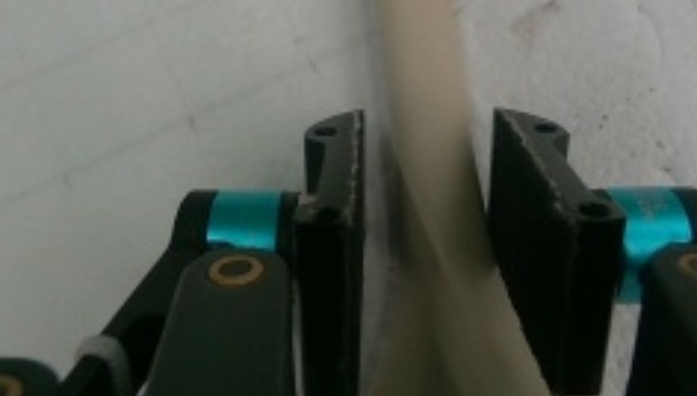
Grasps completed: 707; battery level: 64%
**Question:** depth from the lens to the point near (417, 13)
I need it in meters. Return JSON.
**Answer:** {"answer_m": 0.109}

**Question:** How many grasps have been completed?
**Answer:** 707 grasps

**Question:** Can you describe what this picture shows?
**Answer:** A close-up view shows black gripper jaws with teal fittings around a smooth, cream-coloured long object, with a pale, marked surface behind.

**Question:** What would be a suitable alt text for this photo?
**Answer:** A robot gripper's two open jaws on either side of a long, pale beige object above a light surface.

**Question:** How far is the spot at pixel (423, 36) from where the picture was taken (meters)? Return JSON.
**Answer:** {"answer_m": 0.105}

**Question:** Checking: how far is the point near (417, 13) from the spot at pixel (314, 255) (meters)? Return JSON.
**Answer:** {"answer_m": 0.056}

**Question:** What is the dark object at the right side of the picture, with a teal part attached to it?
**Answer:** It is one of the gripper's black jaws.

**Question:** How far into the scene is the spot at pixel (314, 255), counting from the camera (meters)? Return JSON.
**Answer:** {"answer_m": 0.070}

